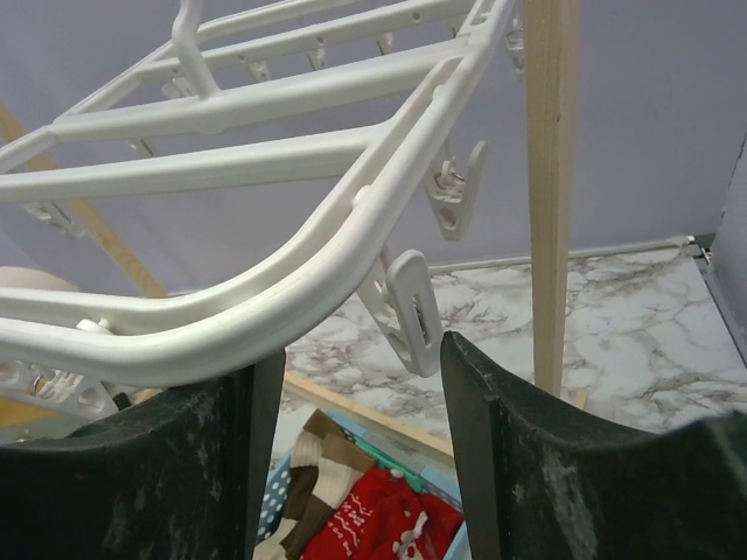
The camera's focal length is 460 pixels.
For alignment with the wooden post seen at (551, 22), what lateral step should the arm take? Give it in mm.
Close to 60 millimetres right.
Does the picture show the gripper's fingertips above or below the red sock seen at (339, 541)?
In the picture, the gripper's fingertips are above the red sock seen at (339, 541).
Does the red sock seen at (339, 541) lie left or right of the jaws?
Left for the red sock seen at (339, 541).
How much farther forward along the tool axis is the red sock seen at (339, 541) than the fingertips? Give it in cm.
1.6 centimetres in the pointing direction.
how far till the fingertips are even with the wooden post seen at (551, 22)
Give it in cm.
About 7.0 centimetres, forward only.
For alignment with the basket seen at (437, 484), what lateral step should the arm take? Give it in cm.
6.6 centimetres right, roughly.
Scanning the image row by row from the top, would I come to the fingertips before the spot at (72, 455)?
Yes.
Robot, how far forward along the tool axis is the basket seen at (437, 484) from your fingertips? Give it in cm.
5.8 centimetres in the pointing direction.
